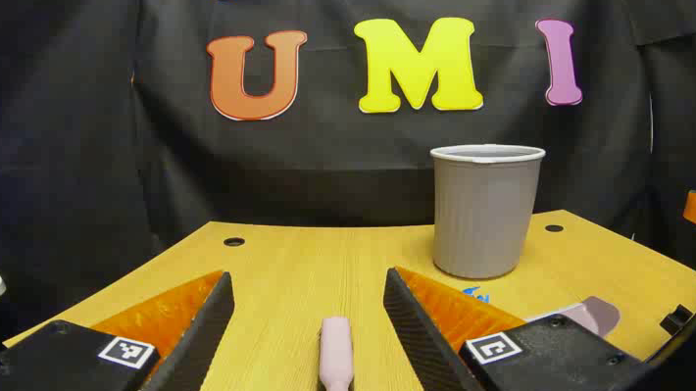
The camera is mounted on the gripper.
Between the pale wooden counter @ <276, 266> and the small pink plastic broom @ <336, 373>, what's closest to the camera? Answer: small pink plastic broom
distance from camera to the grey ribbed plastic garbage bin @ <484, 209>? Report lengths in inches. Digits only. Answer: 16
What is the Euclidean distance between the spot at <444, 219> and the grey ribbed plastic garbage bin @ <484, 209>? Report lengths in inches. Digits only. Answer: 3
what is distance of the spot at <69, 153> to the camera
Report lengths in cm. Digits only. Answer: 52
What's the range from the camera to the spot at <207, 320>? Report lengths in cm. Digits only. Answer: 10
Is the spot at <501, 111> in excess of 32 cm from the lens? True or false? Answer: True
